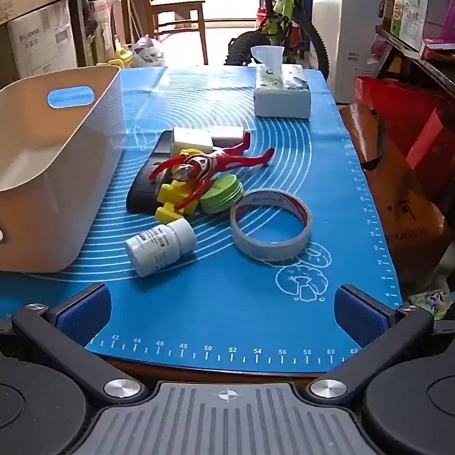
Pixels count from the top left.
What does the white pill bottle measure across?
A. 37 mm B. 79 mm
A.
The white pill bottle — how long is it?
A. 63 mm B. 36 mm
A.
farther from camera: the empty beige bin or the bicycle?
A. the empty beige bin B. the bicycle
B.
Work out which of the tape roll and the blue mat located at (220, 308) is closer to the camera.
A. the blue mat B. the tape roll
A.
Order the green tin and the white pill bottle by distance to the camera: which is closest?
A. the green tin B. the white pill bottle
B.
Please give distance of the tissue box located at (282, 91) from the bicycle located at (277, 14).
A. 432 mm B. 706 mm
B.
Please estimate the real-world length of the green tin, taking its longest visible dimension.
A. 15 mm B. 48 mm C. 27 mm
B.
